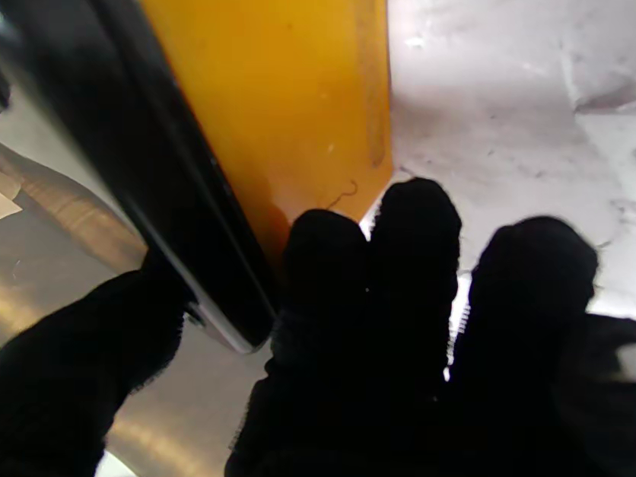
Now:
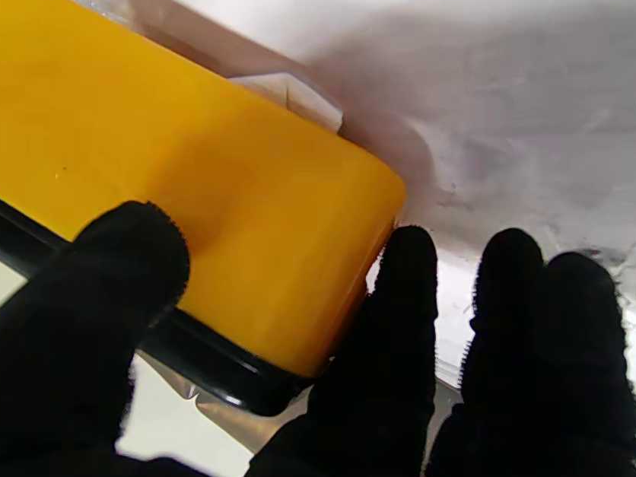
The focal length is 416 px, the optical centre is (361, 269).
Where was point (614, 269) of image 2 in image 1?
out of view
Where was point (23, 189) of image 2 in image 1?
out of view
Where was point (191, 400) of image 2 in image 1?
hidden
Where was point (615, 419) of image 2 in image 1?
on the gripper
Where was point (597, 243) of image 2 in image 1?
out of view
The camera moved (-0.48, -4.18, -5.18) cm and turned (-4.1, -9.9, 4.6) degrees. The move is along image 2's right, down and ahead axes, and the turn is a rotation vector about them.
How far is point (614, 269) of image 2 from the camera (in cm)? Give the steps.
In image 1: out of view, so can't triangulate
Estimated depth ≈ 12.3 cm
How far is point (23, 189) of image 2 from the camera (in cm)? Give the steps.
In image 1: out of view, so can't triangulate
Estimated depth ≈ 11.0 cm
